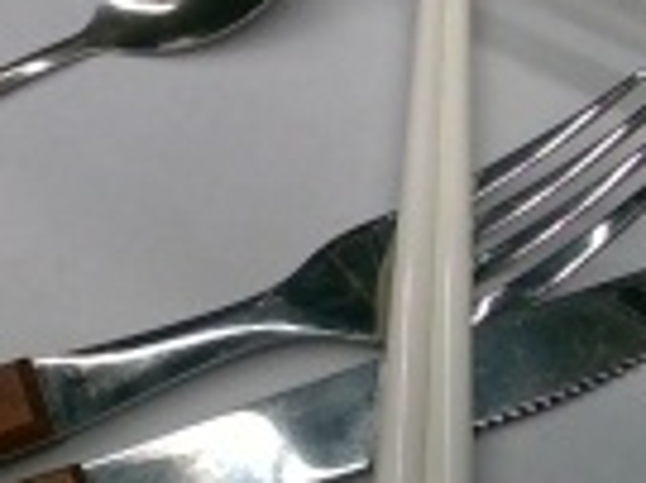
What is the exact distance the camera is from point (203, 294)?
165mm

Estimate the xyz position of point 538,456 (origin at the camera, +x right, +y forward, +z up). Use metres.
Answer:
(0.028, 0.153, -0.029)

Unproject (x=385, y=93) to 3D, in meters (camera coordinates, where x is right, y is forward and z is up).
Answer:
(0.011, 0.192, 0.027)

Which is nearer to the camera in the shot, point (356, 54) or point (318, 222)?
point (318, 222)

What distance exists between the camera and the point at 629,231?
0.18 meters

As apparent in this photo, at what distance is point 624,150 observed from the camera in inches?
7.22

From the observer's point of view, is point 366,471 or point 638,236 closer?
point 366,471

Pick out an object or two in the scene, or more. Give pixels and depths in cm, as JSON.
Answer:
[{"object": "fork", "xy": [351, 284], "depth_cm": 16.6}, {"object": "steel spoon", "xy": [150, 7], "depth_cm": 19.4}, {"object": "knife", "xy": [232, 466], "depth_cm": 14.7}]

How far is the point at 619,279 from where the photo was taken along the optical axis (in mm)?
170

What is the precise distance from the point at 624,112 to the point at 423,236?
47 millimetres

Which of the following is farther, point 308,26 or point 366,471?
point 308,26

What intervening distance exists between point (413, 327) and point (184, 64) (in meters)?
0.07

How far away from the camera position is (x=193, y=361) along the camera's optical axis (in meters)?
0.15

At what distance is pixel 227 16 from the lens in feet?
0.64

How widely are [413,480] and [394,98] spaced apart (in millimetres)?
74

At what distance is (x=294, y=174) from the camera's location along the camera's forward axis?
0.591 ft

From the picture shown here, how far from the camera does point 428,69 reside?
0.634 ft

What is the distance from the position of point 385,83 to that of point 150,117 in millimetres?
43
